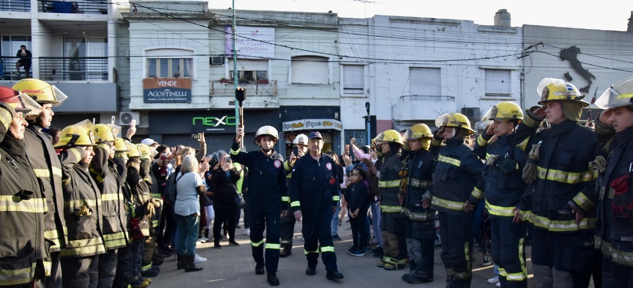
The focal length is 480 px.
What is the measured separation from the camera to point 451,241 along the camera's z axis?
6.17 meters

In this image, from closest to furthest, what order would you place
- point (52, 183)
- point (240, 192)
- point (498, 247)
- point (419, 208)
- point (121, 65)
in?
point (52, 183), point (498, 247), point (419, 208), point (240, 192), point (121, 65)

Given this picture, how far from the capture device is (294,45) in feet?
76.9

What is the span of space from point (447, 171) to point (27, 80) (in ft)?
16.0

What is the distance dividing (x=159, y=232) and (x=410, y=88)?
1782 cm

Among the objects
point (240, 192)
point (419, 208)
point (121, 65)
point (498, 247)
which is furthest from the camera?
point (121, 65)

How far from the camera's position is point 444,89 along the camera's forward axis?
983 inches

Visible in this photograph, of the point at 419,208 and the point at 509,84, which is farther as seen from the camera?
the point at 509,84

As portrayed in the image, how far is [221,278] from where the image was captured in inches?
301

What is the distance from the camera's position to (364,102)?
954 inches

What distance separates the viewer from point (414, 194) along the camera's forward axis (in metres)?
7.11

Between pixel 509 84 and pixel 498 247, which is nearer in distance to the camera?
pixel 498 247

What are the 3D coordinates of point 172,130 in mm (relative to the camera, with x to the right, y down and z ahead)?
(-6761, -620, 22688)

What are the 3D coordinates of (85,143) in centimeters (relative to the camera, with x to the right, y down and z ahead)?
(-240, -1, 500)

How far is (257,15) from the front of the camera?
23.1 m

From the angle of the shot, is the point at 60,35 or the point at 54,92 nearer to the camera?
the point at 54,92

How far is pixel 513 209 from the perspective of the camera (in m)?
5.21

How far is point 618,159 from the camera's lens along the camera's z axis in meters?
3.81

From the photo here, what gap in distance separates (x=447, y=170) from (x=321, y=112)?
57.7ft

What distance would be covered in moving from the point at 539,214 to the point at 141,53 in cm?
2068

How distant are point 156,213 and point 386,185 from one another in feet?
12.3

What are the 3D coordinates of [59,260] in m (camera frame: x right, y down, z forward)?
(-2.45, 1.11, 4.61)

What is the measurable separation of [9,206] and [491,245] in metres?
4.78
